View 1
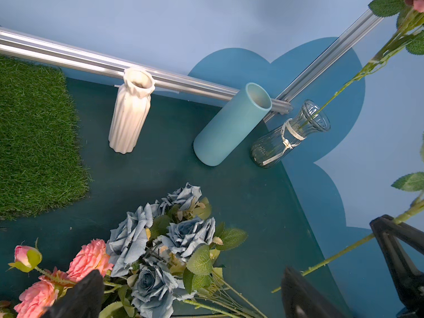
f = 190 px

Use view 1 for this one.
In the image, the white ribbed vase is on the left.
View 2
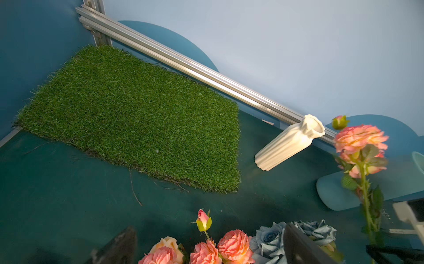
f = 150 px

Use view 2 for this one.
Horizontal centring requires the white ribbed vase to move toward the left.
